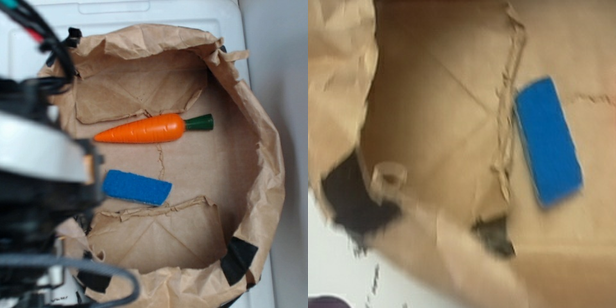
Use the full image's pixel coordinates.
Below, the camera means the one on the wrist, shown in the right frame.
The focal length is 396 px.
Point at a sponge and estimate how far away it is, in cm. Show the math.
Position in the image: (548, 141)
Endpoints: (532, 83), (563, 200)
Size in pixels = sqrt((563 - 532)^2 + (200 - 83)^2) = 121 px
True size: about 7.1 cm
Distance = focal length * true size / size in pixels = 396 * 7.1 / 121 = 23.2 cm
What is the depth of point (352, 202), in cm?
12.9
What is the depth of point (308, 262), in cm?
24.9
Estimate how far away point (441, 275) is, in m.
0.131
